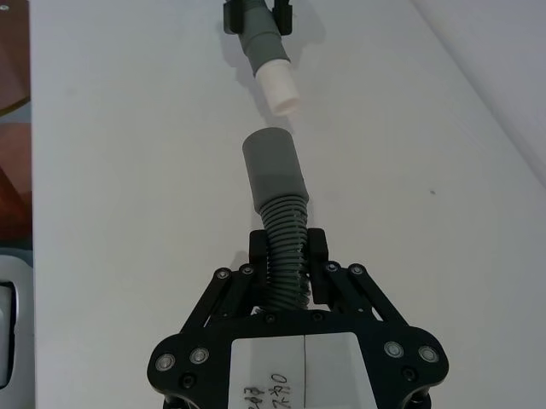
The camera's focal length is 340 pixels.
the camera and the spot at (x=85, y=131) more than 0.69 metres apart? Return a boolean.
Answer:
false
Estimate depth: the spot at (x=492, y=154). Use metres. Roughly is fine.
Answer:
~0.36 metres
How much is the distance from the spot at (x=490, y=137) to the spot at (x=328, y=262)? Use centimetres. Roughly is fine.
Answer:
~32 centimetres
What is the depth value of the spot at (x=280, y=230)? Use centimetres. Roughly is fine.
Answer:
~16 centimetres
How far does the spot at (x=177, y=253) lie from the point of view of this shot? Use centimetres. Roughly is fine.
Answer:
~25 centimetres
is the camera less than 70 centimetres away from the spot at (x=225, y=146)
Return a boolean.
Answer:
true
